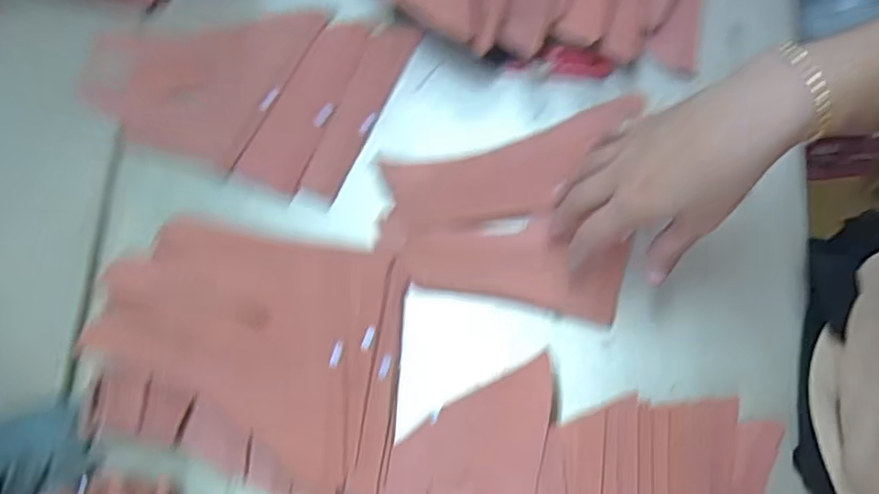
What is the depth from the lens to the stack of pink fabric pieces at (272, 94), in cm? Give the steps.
Opposite edges: (97, 47), (366, 143)
Real span across the line of sight: about 22.9 cm
Apparent span = sqrt((366 - 97)^2 + (143 - 47)^2) = 286 px
Focal length: about 650 px
Distance = focal length * real span / apparent span = 650 * 22.9 / 286 = 52.0 cm
